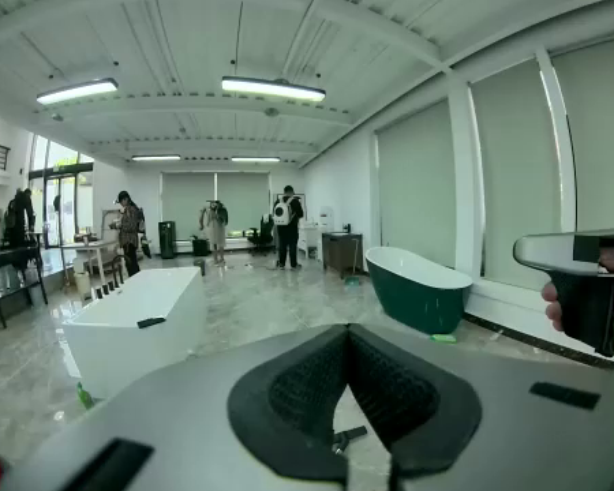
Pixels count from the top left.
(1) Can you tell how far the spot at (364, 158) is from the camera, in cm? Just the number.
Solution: 344.6
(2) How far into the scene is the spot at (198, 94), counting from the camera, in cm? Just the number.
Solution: 250.7
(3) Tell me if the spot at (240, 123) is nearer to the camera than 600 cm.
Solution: Yep
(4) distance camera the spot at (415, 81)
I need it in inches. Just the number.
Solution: 74.0
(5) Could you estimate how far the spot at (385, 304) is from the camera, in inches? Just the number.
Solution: 86.1
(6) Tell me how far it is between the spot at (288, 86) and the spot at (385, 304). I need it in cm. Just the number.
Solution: 274.8
